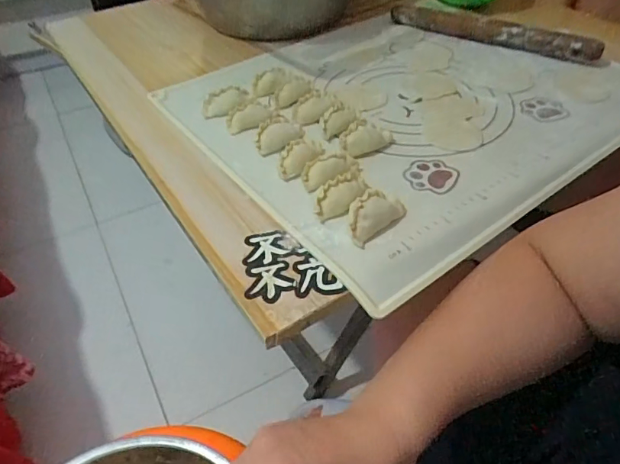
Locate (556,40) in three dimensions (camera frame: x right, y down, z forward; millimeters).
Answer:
(313, -244, 589)

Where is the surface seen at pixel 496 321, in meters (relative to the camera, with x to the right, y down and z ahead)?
(0.130, 0.063, 0.323)

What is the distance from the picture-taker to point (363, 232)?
14.59 inches

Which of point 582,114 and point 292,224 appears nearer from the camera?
point 292,224

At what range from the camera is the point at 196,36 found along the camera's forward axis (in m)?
0.691

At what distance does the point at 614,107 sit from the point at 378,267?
35.2 centimetres

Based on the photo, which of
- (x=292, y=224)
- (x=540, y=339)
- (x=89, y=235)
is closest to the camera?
(x=540, y=339)

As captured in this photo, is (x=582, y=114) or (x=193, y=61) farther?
(x=193, y=61)

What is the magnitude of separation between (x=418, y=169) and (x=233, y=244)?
0.635ft

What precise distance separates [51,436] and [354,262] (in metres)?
0.865

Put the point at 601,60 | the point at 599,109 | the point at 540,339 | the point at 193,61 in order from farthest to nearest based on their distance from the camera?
the point at 193,61 → the point at 601,60 → the point at 599,109 → the point at 540,339

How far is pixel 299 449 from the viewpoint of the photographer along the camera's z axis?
262mm

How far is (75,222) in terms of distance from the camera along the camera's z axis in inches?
46.80

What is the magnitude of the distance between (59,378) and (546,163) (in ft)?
3.184

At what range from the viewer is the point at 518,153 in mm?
456

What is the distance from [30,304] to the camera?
95.8 cm

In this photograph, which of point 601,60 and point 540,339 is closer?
point 540,339

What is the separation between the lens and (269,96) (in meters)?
0.538

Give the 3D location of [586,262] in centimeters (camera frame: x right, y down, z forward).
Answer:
(20.3, 2.3, 34.1)

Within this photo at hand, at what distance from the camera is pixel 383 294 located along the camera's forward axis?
34.6 centimetres

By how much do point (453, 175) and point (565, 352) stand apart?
178 millimetres

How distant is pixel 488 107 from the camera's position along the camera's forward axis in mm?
517

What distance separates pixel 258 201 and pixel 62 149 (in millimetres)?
1176
